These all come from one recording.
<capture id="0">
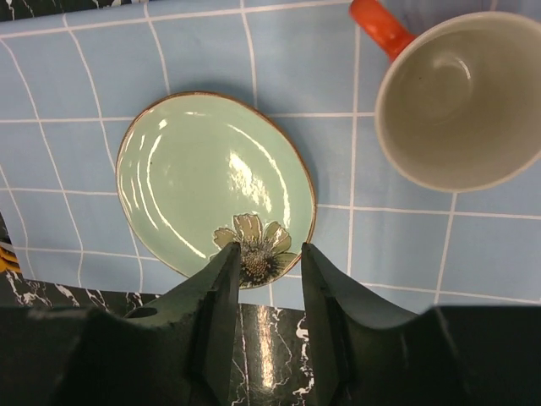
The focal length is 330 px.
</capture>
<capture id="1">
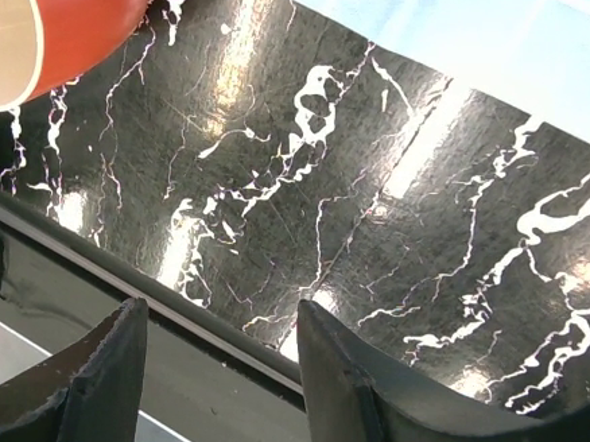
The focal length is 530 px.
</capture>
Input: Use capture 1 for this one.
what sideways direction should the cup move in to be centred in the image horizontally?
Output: Right
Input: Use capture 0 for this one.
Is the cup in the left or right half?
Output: Right
